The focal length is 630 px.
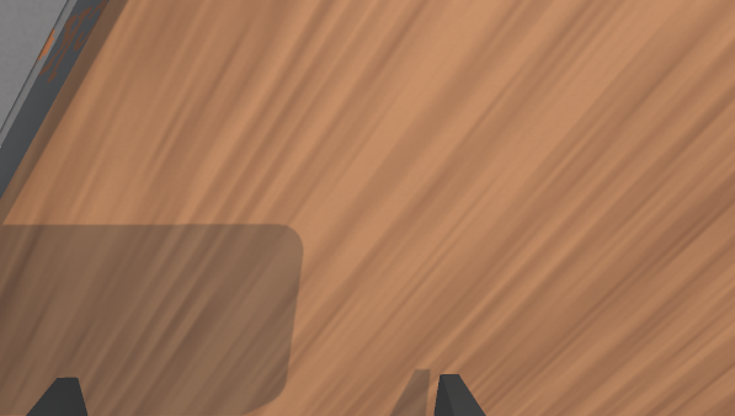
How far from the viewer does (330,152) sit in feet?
0.425

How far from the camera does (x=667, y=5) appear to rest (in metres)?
0.122

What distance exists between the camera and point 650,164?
13.6 centimetres

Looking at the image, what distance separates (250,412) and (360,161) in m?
0.076

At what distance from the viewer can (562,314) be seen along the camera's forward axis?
152 mm

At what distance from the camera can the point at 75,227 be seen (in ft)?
0.436

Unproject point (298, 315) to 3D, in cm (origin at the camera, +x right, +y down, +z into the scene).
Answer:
(-1.6, 2.6, 14.7)

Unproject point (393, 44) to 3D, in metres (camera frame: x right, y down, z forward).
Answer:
(0.005, -0.031, 0.121)

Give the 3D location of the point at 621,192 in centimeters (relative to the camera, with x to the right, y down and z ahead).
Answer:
(5.3, -0.3, 13.8)

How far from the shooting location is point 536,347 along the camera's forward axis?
0.513ft

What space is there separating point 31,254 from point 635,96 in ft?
0.432

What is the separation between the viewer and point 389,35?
0.394 feet

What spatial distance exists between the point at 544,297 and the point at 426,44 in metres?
0.066

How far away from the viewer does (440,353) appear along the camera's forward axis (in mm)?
155

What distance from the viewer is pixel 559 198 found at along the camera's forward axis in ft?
0.453
